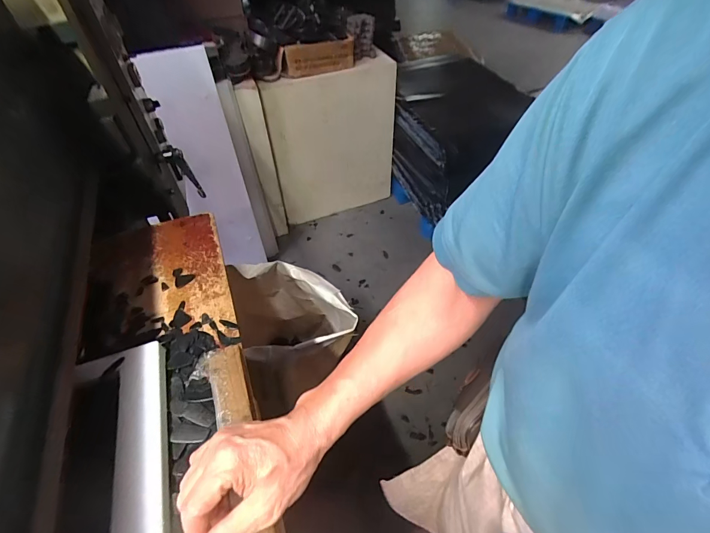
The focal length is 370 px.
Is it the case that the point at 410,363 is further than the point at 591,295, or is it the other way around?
the point at 410,363

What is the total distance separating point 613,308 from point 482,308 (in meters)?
0.18

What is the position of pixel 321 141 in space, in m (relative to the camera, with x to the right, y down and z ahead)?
(-0.152, -0.574, 1.701)

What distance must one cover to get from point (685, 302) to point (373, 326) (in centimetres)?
25.4

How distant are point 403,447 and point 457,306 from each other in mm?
998

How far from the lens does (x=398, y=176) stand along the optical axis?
6.049 feet

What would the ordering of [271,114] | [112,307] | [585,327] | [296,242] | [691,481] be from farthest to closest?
1. [296,242]
2. [271,114]
3. [112,307]
4. [585,327]
5. [691,481]

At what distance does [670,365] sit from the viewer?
17.9 cm

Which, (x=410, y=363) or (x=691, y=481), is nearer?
(x=691, y=481)

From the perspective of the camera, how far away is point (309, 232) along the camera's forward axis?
188.1cm

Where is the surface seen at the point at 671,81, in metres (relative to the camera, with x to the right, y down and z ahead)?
(0.156, -0.091, 0.182)

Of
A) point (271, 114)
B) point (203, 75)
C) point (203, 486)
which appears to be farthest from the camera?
point (271, 114)

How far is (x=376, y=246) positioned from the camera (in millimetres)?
1802

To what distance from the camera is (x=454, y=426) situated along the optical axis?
457 millimetres

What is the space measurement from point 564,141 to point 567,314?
10.8cm

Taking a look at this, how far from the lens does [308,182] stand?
182.0 centimetres

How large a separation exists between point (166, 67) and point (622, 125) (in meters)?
1.35

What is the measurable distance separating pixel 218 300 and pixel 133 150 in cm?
34.9

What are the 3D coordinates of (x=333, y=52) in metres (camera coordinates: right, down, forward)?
(-0.083, -0.834, 1.449)

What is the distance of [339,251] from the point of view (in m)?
1.79

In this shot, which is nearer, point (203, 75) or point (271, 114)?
point (203, 75)

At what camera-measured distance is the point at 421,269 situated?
0.39 meters

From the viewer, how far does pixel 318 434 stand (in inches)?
12.73
